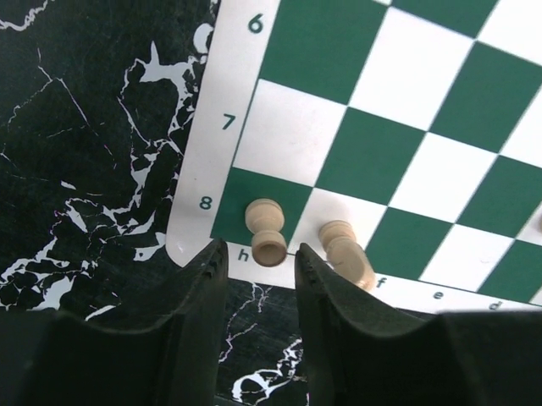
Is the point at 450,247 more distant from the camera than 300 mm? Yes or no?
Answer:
No
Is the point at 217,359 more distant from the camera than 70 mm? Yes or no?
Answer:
Yes
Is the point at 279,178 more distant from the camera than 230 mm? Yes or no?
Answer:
No
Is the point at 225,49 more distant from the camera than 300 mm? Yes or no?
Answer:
No
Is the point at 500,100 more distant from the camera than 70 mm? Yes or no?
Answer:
Yes
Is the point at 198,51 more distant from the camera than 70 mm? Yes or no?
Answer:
Yes
